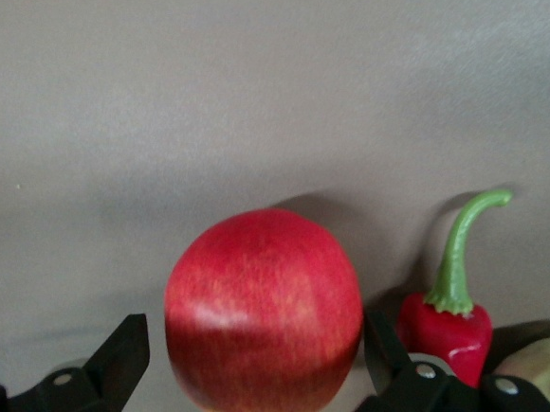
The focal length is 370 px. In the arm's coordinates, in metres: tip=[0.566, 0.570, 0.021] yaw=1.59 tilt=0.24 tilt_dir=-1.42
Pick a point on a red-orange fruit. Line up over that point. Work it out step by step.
Red-orange fruit: pixel (260, 312)
Where the gripper would land: (257, 319)
Error right in the image ≈ 0.015 m
Error up in the image ≈ 0.028 m
Image right, in the arm's axes = (cos(yaw), sin(yaw)) = (cos(1.59), sin(1.59)) = (-0.019, 1.000)
Image up, in the arm's axes = (-sin(yaw), cos(yaw)) = (-1.000, -0.019)
Move = error right × image right + error up × image up = 0.015 × (-0.019, 1.000) + 0.028 × (-1.000, -0.019) = (-0.028, 0.014) m
New position = tip + move = (0.566, 0.570) + (-0.028, 0.014) = (0.538, 0.584) m
Length of the move = √((-0.028)² + 0.014²) = 0.031 m
Already lined up (within 0.02 m)? 0.031 ≥ 0.02, so no
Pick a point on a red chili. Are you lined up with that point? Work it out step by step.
Red chili: pixel (449, 331)
Where the gripper would land: (257, 319)
Error right in the image ≈ 0.079 m
Error up in the image ≈ 0.006 m, ignoring height (the point only appears below the landing spot because of the viewpoint)
Image right, in the arm's axes = (cos(yaw), sin(yaw)) = (cos(1.59), sin(1.59)) = (-0.019, 1.000)
Image up, in the arm's axes = (-sin(yaw), cos(yaw)) = (-1.000, -0.019)
Move = error right × image right + error up × image up = 0.079 × (-0.019, 1.000) + 0.006 × (-1.000, -0.019) = (-0.008, 0.079) m
New position = tip + move = (0.566, 0.570) + (-0.008, 0.079) = (0.558, 0.649) m
Length of the move = √((-0.008)² + 0.079²) = 0.079 m
Lined up (within 0.02 m)? 0.079 ≥ 0.02, so no
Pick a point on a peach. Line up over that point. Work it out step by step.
Peach: pixel (546, 366)
Where the gripper would land: (257, 319)
Error right in the image ≈ 0.114 m
Error up in the image ≈ -0.006 m
Image right, in the arm's axes = (cos(yaw), sin(yaw)) = (cos(1.59), sin(1.59)) = (-0.019, 1.000)
Image up, in the arm's axes = (-sin(yaw), cos(yaw)) = (-1.000, -0.019)
Move = error right × image right + error up × image up = 0.114 × (-0.019, 1.000) + (-0.006) × (-1.000, -0.019) = (0.004, 0.114) m
New position = tip + move = (0.566, 0.570) + (0.004, 0.114) = (0.570, 0.684) m
Length of the move = √(0.004² + 0.114²) = 0.114 m
Already lined up (within 0.02 m)? 0.114 ≥ 0.02, so no
